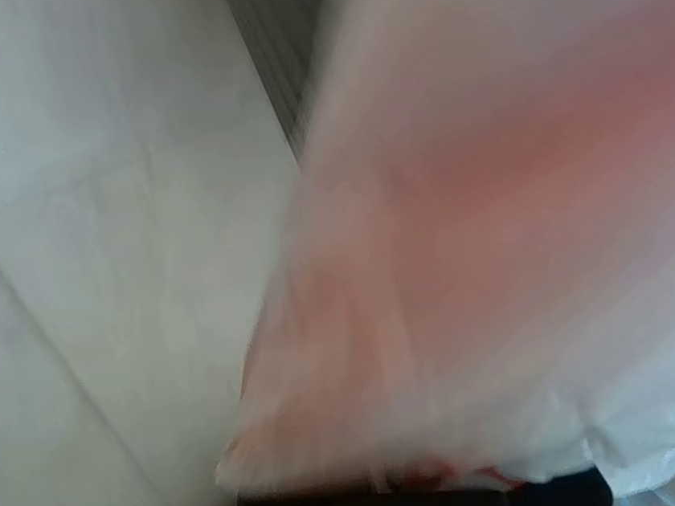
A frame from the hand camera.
Q: distance between the point at column 182, row 377 and the point at column 237, row 358?
[A] 10 cm
[B] 3 cm
[C] 1 cm
[D] 5 cm
Answer: D
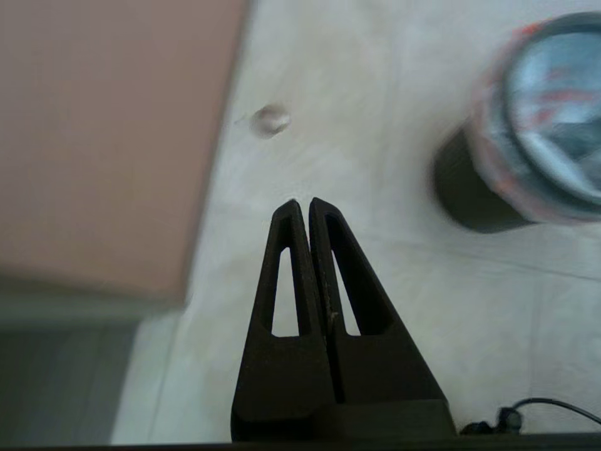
Q: distance between the point at column 479, row 314 and the point at column 595, row 31?
[A] 44 cm
[B] 96 cm
Answer: A
